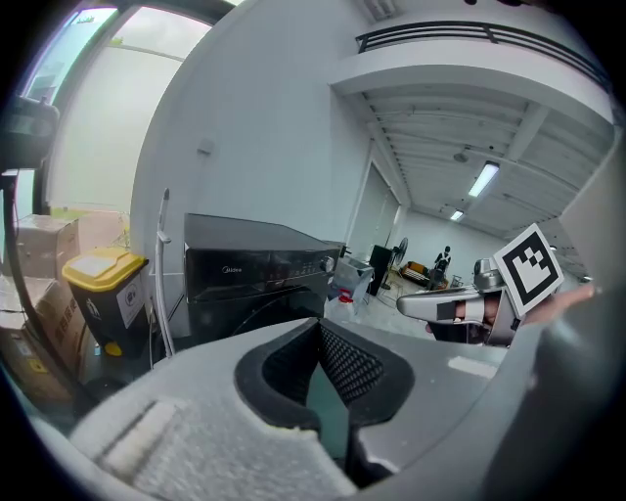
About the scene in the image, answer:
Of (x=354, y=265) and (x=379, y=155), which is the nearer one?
(x=354, y=265)

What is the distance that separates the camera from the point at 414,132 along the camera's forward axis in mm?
1662

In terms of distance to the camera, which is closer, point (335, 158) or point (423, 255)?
point (335, 158)

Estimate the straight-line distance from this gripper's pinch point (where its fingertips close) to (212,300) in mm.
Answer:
345

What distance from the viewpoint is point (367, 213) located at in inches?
110.96

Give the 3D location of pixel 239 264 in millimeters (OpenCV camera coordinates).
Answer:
(-186, 42, 343)

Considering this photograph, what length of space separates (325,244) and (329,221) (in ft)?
3.933

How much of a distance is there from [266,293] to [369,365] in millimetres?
416

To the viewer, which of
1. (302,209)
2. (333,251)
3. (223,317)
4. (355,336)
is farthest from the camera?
(302,209)

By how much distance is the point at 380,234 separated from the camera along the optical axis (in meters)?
3.876

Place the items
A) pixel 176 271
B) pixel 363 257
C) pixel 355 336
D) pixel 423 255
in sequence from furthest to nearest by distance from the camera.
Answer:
1. pixel 423 255
2. pixel 363 257
3. pixel 176 271
4. pixel 355 336

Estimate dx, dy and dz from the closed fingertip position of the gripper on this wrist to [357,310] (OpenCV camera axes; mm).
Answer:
(700, 973, 2135)

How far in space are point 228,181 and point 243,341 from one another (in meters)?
1.080

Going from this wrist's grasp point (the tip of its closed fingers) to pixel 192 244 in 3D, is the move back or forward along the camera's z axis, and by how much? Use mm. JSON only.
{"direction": "forward", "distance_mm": 168}

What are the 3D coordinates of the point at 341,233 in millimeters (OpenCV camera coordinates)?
(419, -216, 2186)

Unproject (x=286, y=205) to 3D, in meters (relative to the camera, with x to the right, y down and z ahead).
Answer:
(-0.250, -0.376, 1.287)

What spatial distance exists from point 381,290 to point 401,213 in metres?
2.916

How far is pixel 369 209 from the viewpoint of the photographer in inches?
112.23

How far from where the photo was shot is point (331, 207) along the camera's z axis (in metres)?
1.789

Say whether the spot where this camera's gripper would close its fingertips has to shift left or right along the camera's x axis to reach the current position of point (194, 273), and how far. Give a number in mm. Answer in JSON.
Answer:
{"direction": "left", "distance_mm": 274}

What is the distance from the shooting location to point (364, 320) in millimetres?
2079

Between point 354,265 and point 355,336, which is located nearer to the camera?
point 355,336

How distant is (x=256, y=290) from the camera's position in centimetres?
40.1

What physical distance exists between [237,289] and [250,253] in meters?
0.103

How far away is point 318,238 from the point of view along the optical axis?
5.884 ft

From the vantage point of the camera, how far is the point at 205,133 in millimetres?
649

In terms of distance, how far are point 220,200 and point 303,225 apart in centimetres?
84.4
